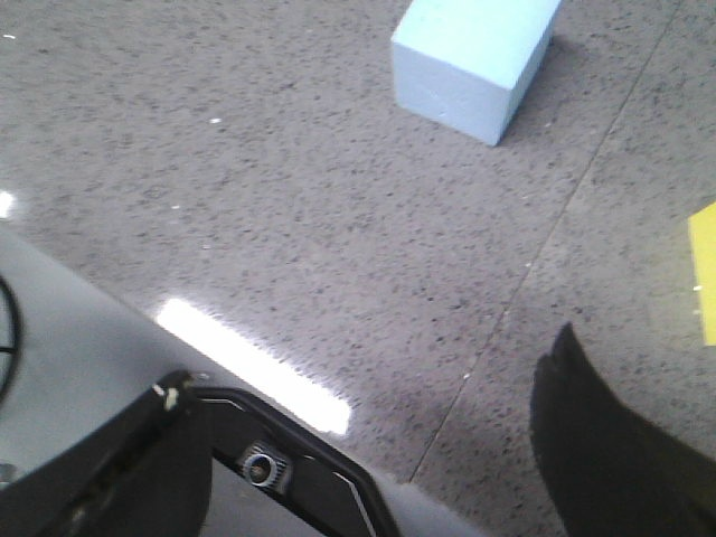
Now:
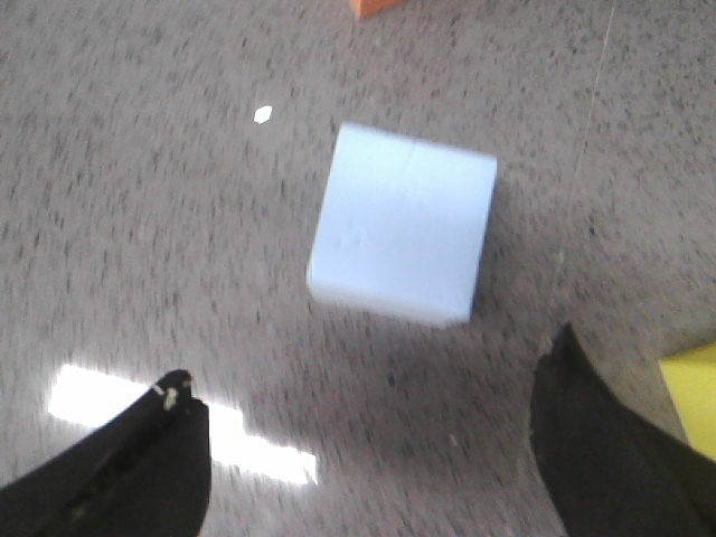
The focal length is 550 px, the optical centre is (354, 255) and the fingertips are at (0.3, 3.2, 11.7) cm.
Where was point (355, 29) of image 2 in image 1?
out of view
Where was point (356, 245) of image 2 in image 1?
[434, 23]
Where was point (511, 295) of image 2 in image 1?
[565, 137]
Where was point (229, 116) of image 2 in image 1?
out of view
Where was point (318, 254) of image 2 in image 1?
[403, 25]
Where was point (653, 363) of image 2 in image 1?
[684, 220]
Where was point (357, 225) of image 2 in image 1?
[439, 9]
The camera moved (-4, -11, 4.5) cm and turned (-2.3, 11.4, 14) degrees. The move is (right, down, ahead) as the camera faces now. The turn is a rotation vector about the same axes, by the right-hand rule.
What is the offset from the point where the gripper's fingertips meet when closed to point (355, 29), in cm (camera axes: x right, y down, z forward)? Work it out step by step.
Same point in image 1: out of view, so can't triangulate
Estimated depth ≈ 27.7 cm
Right of the camera = (x - centre x) * depth / focal length = (355 - 354) * 27.7 / 550 = 0.1 cm
Down from the camera = (y - centre y) * depth / focal length = (29 - 255) * 27.7 / 550 = -11.4 cm
Offset = (right, down, depth) - fingertips = (0.1, -11.4, 27.7) - (0.3, 3.2, 11.7) = (-0.2, -14.6, 16.0) cm
Between the fingers? no
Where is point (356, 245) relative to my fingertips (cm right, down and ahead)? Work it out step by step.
Same point in image 1: (434, 23)
Lens distortion: small
Corrected for the turn = (434, 23) rotated by (2.3, -11.4, -14) degrees = (263, -3)
Parallax in y = -3 - 245 = -248 px
Pixels from centre = -3 - 255 = -258 px
Depth = (focal length * move down - pixels from centre * move ahead) / parallax = (550 * (-11) - (-258) * 4.5) / (-248) = (-6050 - (-1161)) / (-248) = -4889 / (-248) = 19.7 cm
Right of the camera = (x - centre x) * depth / focal length = (356 - 354) * 19.7 / 550 = 0.1 cm
Down from the camera = (y - centre y) * depth / focal length = (245 - 255) * 19.7 / 550 = -0.4 cm
Offset = (right, down, depth) - fingertips = (0.1, -0.4, 19.7) - (0.3, 3.2, 11.7) = (-0.2, -3.6, 8.0) cm
Between the fingers? no
